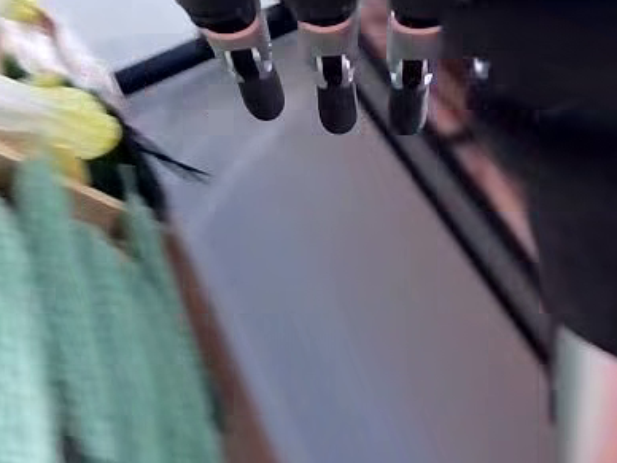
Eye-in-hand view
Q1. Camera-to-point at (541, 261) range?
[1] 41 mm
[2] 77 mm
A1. 2

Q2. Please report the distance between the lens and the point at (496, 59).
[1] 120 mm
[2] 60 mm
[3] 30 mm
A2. 2

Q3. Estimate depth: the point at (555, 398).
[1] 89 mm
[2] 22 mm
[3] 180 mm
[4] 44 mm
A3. 1

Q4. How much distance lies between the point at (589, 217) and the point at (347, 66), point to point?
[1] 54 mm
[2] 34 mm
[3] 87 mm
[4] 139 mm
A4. 4

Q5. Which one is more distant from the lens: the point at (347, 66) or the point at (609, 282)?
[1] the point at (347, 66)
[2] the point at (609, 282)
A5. 1

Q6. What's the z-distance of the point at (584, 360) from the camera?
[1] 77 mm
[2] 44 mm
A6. 1

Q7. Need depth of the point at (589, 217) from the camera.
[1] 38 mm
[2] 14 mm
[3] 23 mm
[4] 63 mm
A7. 4

